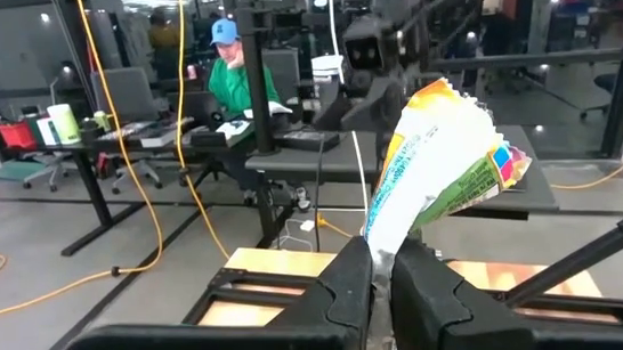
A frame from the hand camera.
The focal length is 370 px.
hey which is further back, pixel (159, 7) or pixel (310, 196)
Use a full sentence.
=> Of the pair pixel (159, 7) and pixel (310, 196), the one farther out is pixel (159, 7).
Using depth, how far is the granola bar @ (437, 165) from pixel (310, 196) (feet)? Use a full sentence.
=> A string stretched from the granola bar @ (437, 165) to pixel (310, 196) would measure 9.5 feet.
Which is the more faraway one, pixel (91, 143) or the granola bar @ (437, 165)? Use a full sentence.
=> Seen from the camera, of pixel (91, 143) and the granola bar @ (437, 165) the further one is pixel (91, 143).
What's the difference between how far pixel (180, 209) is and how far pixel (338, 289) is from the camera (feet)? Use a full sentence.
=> In this image, pixel (180, 209) is behind pixel (338, 289) by roughly 10.0 feet.
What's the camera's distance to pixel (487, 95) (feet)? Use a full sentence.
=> The estimated depth of pixel (487, 95) from the camera is 10.9 feet.
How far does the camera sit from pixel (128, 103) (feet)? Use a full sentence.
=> From where the picture was taken, pixel (128, 103) is about 10.9 feet away.
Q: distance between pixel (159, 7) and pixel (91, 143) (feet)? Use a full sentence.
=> A straight line from pixel (159, 7) to pixel (91, 143) would be 6.6 feet long.
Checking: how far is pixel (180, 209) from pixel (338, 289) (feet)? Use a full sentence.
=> From pixel (180, 209) to pixel (338, 289) it is 10.6 feet.
